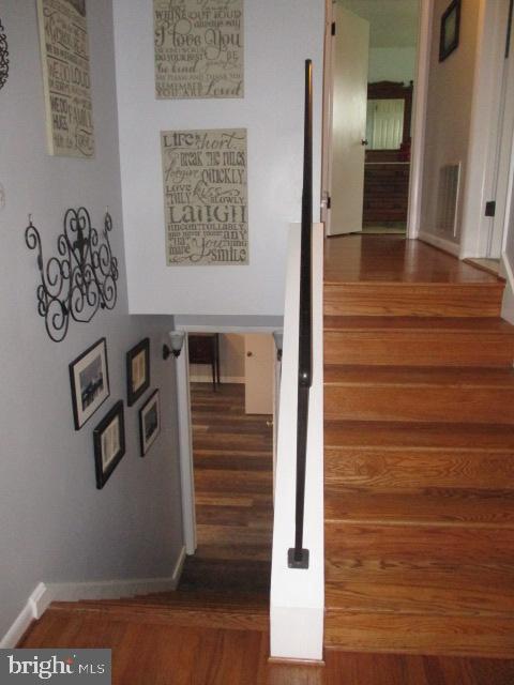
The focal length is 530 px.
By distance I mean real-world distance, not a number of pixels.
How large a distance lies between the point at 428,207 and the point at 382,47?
11.9ft

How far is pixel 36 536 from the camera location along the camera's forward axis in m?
1.95

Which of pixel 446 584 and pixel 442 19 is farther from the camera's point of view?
pixel 442 19

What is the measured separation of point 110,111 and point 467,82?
6.96 feet

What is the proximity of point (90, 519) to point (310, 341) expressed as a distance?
1.83 meters

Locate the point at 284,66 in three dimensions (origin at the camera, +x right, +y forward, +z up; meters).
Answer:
(0.15, 2.89, 1.51)

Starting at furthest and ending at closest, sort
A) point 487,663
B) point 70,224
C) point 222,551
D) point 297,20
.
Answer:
point 222,551, point 297,20, point 70,224, point 487,663

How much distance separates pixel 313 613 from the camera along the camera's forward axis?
1427 millimetres

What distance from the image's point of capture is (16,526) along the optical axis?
1.81 meters

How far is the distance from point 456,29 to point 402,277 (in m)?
1.98

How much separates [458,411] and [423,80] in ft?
10.7

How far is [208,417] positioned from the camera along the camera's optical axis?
26.6 feet

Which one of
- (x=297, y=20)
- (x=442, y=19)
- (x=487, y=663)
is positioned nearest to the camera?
(x=487, y=663)

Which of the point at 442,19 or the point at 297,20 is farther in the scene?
the point at 442,19

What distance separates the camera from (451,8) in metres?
3.56

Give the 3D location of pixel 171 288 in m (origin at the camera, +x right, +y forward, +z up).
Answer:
(-0.52, 3.21, 0.33)

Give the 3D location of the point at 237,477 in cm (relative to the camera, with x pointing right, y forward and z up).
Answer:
(-24, 632, -162)

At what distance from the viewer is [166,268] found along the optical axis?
3.18 meters

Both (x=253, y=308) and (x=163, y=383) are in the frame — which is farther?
(x=163, y=383)

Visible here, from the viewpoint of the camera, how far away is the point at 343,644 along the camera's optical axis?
1574mm

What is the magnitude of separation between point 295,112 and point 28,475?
7.50 feet

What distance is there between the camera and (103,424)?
266 cm

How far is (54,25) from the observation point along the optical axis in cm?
207
